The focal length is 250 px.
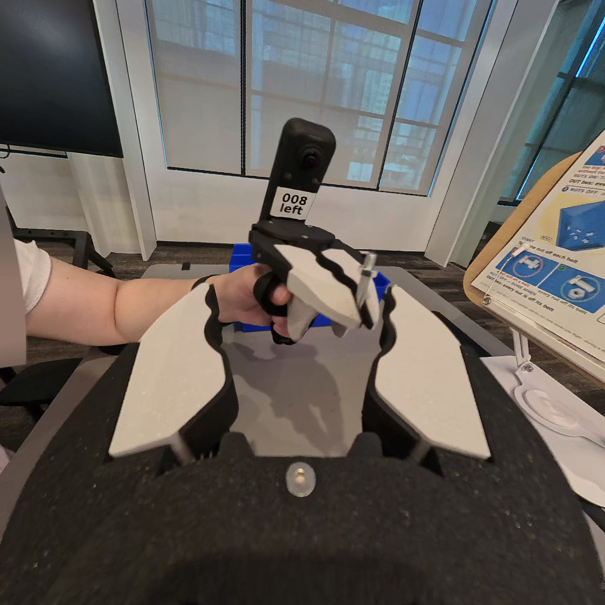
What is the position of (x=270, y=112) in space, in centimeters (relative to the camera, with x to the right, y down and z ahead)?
(-31.1, -183.3, 244.3)

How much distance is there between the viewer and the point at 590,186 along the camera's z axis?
12.31 inches

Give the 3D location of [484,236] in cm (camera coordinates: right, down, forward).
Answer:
(247.1, -89.2, 344.7)

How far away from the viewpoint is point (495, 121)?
101.62 inches

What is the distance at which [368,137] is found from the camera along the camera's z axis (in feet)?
9.050

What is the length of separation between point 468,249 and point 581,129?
2100mm

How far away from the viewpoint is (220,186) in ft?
8.465

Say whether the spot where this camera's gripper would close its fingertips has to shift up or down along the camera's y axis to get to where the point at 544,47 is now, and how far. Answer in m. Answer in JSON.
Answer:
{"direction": "up", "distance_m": 2.348}

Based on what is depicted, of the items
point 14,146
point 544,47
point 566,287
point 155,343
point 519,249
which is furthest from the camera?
point 544,47

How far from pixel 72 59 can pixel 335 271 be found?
1.660 metres

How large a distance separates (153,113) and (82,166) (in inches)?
29.23

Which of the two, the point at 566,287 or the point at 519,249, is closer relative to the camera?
the point at 566,287

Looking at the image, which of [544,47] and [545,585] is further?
[544,47]

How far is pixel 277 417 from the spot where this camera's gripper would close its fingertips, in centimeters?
24.5

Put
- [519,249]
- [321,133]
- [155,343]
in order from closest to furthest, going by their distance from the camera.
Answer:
[155,343] → [321,133] → [519,249]

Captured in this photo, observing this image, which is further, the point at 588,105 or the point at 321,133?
the point at 588,105

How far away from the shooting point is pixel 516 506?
4.9cm

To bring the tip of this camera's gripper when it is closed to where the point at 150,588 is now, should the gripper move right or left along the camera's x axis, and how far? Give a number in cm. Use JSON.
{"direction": "left", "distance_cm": 2.1}

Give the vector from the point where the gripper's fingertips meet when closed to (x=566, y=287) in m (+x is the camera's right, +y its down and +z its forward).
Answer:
(0.317, -0.008, 0.162)

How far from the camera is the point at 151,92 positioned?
6.969ft

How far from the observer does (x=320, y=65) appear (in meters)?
2.361

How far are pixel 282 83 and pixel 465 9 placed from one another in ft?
6.102

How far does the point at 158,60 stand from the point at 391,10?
2.083 meters

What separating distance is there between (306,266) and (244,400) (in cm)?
24.8

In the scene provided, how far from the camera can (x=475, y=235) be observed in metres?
3.191

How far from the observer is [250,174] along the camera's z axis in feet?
8.680

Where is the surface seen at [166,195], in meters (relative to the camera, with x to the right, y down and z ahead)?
(-1.339, -1.056, 2.506)
